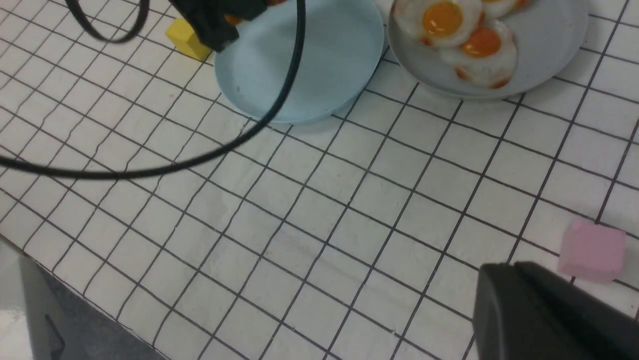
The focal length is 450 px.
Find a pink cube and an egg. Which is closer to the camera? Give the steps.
Pink cube: at (593, 244), depth ≈ 32.9 cm
Egg: at (438, 21), depth ≈ 45.5 cm
Comparison: 32.9 < 45.5
Closer to the camera: pink cube
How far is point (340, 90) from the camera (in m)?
0.468
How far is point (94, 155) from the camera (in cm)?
51.1
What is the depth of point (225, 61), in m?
0.505
